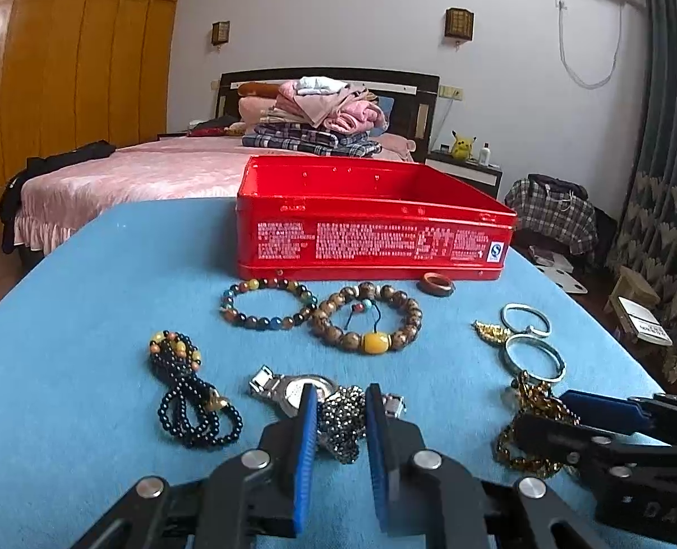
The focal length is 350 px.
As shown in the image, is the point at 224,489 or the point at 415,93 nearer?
the point at 224,489

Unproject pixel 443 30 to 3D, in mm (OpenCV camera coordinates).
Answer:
(735, -1778, 1937)

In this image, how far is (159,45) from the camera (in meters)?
2.69

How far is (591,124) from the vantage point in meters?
1.74

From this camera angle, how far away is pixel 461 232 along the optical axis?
0.28 metres

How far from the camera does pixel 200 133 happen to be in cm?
225.9

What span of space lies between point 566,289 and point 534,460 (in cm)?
179.0

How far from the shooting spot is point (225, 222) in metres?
0.39

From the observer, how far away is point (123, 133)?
2.77 m

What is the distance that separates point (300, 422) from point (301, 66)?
2.97m

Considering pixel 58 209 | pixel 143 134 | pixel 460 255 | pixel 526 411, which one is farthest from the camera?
pixel 143 134

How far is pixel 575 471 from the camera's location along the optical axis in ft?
0.39

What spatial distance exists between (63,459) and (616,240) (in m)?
2.52

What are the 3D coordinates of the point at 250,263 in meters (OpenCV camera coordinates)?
(-0.066, -0.009, 0.256)

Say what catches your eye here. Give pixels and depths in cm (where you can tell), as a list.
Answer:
- black bead necklace (196, 399)
- blue table (59, 365): 15.3 cm
- dark metal chain (342, 427)
- open red tin box (373, 236): 26.4 cm
- silver watch (294, 390)
- wooden ring (437, 285)

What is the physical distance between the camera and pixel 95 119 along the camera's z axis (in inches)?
94.49

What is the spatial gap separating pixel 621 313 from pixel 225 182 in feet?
4.26

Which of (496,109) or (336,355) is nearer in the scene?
(336,355)
